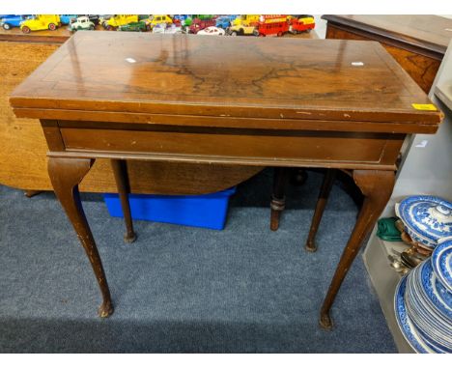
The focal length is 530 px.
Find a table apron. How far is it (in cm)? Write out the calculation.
Location: (233, 147)
Edge pixels: (47, 138), (398, 150)
Size in pixels = sqrt((398 - 47)**2 + (150 - 138)**2) = 351 px
Real size ~ 69.1 cm
Distance = focal length * real size / size in pixels = 530 * 69.1 / 351 = 104.3 cm
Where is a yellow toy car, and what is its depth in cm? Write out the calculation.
Location: (41, 23)
Edge pixels: (20, 26), (59, 20)
Size in pixels = sqrt((59 - 20)**2 + (26 - 20)**2) = 39 px
Real size ~ 10.5 cm
Distance = focal length * real size / size in pixels = 530 * 10.5 / 39 = 142.7 cm
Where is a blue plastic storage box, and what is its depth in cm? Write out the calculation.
Location: (176, 209)
Edge pixels: (106, 205), (227, 210)
Size in pixels = sqrt((227 - 106)**2 + (210 - 205)**2) = 121 px
Real size ~ 38.2 cm
Distance = focal length * real size / size in pixels = 530 * 38.2 / 121 = 167.3 cm
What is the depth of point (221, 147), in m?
1.035
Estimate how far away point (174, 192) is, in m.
1.576
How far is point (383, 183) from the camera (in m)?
1.051
